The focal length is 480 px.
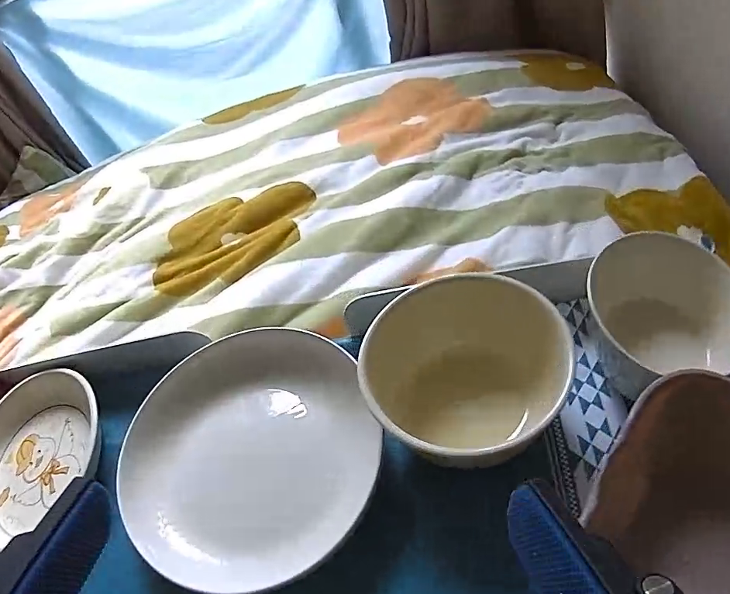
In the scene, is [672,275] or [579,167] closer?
[672,275]

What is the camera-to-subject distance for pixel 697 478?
0.687 ft

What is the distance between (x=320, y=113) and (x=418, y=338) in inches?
31.21

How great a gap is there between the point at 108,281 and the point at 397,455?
69.5cm

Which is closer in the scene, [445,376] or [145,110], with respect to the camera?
[445,376]

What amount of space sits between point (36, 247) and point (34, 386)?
736mm

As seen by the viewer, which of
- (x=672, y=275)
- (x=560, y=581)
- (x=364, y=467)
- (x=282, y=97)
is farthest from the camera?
(x=282, y=97)

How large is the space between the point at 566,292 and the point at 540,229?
33.9cm

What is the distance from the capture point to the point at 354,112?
36.49 inches

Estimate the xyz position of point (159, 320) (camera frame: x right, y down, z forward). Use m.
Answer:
(-0.311, 0.032, 0.674)

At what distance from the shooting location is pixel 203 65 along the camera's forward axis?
1261 millimetres

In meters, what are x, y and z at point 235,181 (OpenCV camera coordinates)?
(-0.243, -0.225, 0.872)

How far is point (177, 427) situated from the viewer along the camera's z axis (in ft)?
0.99

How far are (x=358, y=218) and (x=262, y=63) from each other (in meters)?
0.88

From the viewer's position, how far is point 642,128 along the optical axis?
0.72 meters

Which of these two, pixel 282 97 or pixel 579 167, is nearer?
pixel 579 167

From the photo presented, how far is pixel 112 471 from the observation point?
307 mm

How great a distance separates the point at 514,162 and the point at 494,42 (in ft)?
1.97

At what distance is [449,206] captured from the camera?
69.6cm

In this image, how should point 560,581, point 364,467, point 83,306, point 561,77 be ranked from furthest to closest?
1. point 561,77
2. point 83,306
3. point 364,467
4. point 560,581

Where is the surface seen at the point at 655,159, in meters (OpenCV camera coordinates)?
(0.490, -0.241, 0.668)

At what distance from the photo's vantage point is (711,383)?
0.642 ft

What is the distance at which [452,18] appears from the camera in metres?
1.06
